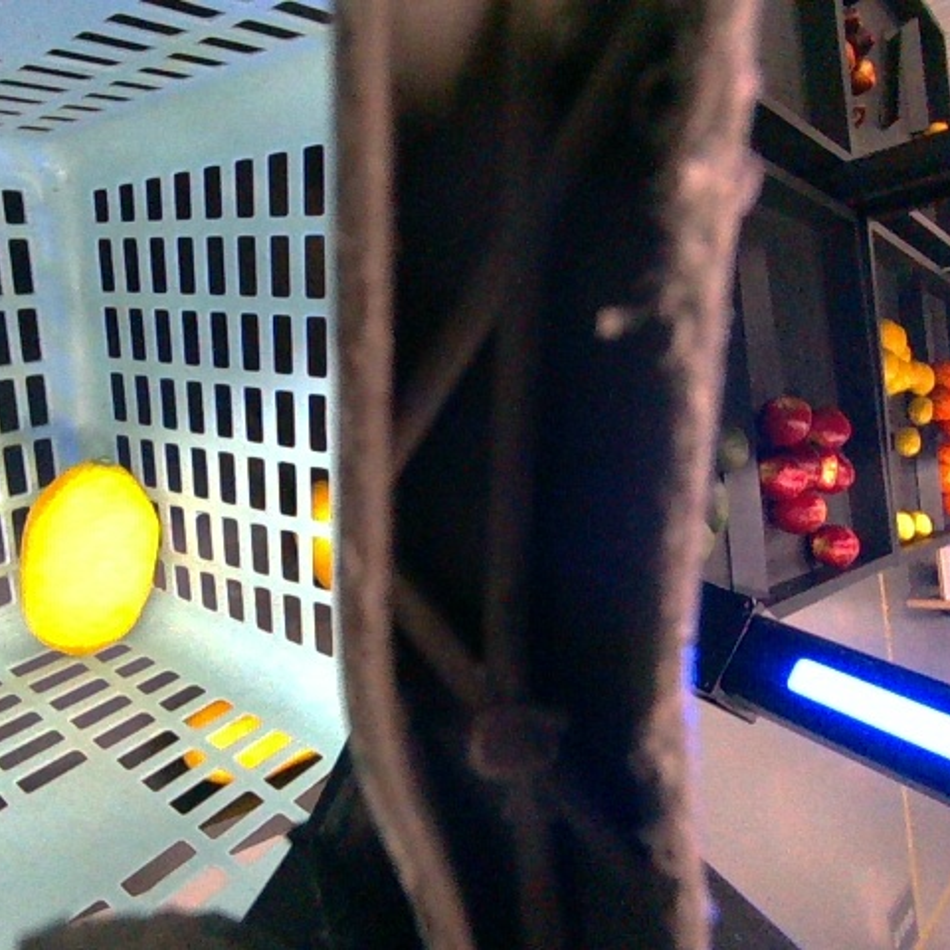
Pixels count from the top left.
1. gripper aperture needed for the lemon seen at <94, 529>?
2.0 in wide.
